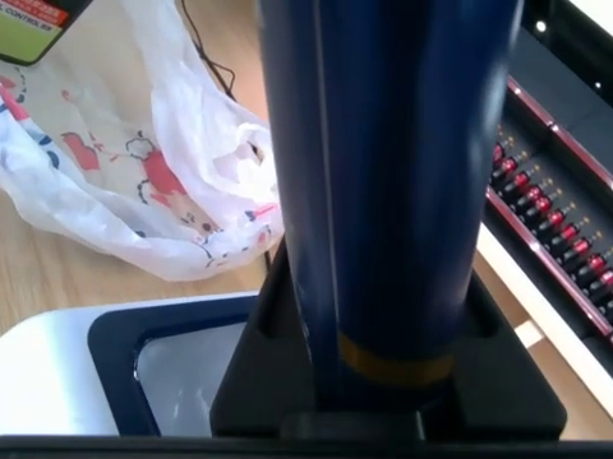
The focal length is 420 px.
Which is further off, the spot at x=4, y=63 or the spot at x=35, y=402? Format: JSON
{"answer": "spot at x=4, y=63"}

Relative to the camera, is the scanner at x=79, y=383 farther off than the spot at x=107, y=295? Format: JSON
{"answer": false}

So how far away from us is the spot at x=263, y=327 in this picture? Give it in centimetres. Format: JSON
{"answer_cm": 8.2}

